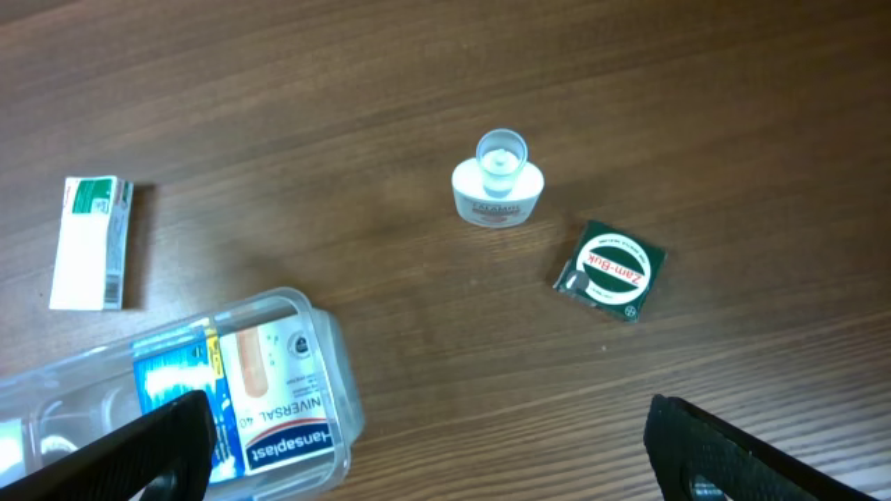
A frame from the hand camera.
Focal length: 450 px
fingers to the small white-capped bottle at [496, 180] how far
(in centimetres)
20.9 cm

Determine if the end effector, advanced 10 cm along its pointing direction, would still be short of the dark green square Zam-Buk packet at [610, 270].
yes

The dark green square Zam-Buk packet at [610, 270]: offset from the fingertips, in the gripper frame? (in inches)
5.2 in to the right; 3.6 in down; 9.7 in forward

